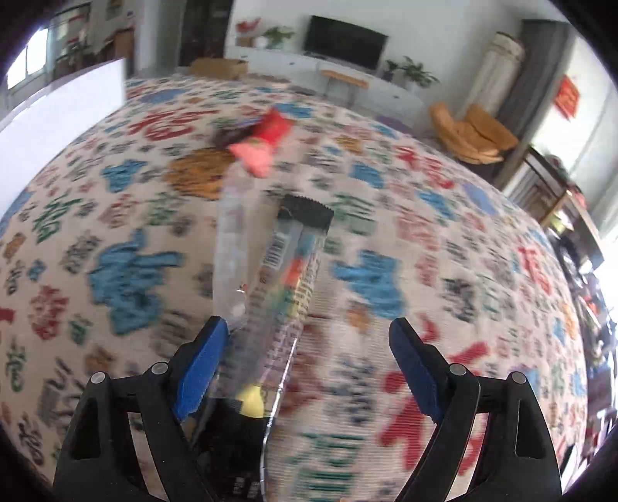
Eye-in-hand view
Relative to the camera, the spot at pixel x=422, y=238 sits at a depth of 19 centimeters.
Compared with the spot at pixel x=204, y=365, the spot at pixel x=280, y=81 is farther from the lens by 191 centimeters.
Checking the spot at pixel x=464, y=118 against the spot at pixel x=225, y=417, the one with less depth is the spot at pixel x=225, y=417.
The depth of the spot at pixel x=179, y=151 is 20 centimeters.
The 3D distance between the spot at pixel x=179, y=151 and the spot at pixel x=422, y=238 comes to 25 centimeters.
